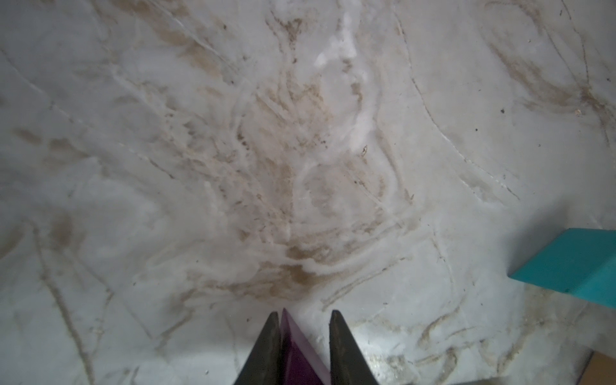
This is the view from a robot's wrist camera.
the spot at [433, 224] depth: 4.9 inches
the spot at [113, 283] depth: 3.8 inches
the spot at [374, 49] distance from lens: 4.8 inches
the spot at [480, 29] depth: 5.3 inches
